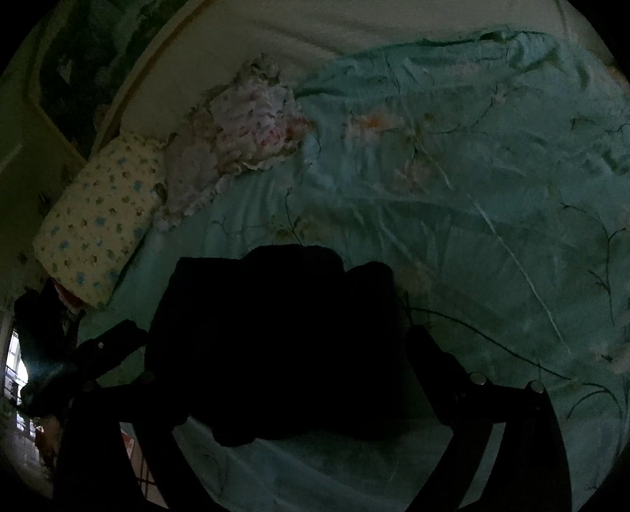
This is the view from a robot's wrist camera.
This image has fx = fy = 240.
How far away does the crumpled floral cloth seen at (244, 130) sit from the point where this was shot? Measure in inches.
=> 16.8 in
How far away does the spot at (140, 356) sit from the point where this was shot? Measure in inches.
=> 12.7 in
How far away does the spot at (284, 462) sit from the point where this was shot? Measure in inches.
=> 5.4 in
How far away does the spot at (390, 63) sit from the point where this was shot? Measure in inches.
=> 13.6 in
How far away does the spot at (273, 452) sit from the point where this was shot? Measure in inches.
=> 5.7 in
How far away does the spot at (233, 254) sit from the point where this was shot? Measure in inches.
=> 13.0 in
